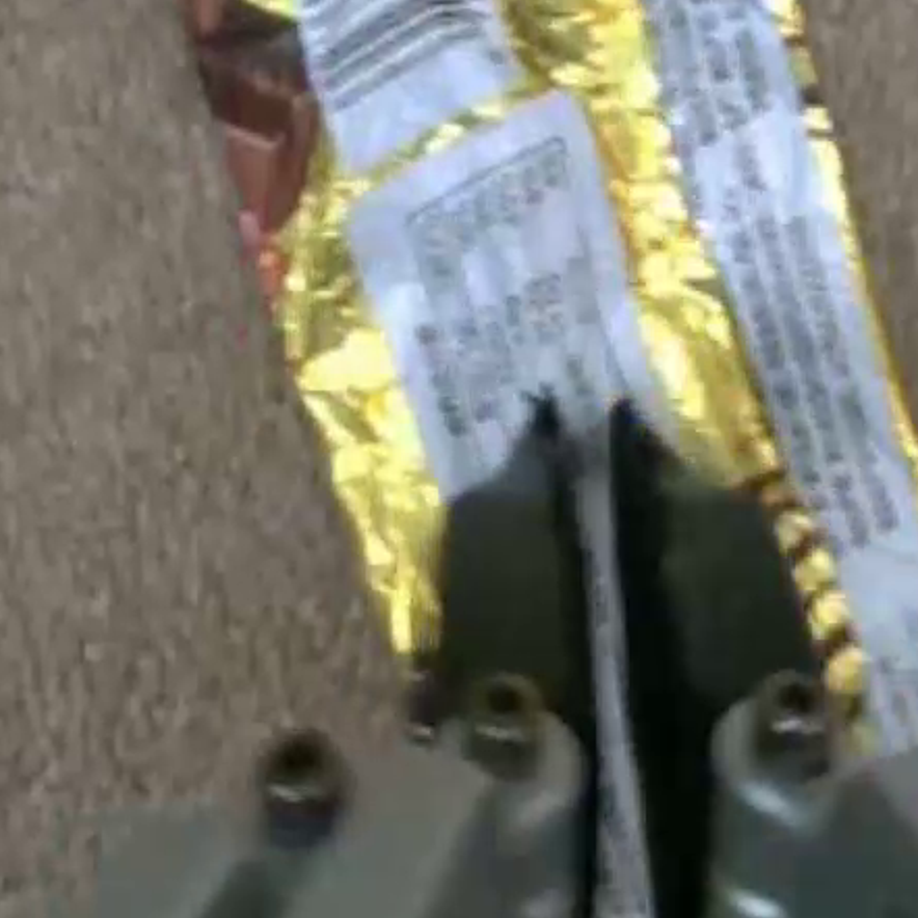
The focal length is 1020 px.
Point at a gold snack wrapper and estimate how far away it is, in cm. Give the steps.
Pixel: (493, 13)
Endpoints: (273, 309), (838, 148)
Apparent size = √((838 − 273)² + (309 − 148)²) = 587 px
Physical size ≈ 7.8 cm
Depth = focal length × physical size ÷ apparent size = 1020 × 7.8 ÷ 587 = 13.6 cm
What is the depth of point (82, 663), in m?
0.14
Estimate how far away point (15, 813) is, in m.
0.14
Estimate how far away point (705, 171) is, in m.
0.13
